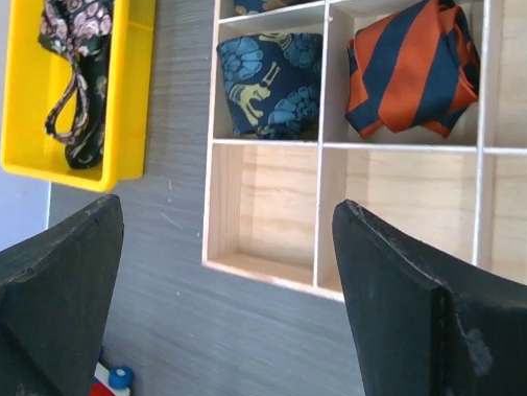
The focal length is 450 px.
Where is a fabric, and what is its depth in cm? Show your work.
Pixel: (414, 63)
Endpoints: (412, 7), (413, 126)
Size in pixels = sqrt((413 - 412)^2 + (126 - 7)^2) = 119 px
Physical size ≈ 7.8 cm
Depth = focal length * physical size / size in pixels = 450 * 7.8 / 119 = 29.5 cm
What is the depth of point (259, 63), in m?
0.35
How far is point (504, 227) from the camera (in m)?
0.30
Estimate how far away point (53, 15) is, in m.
0.58
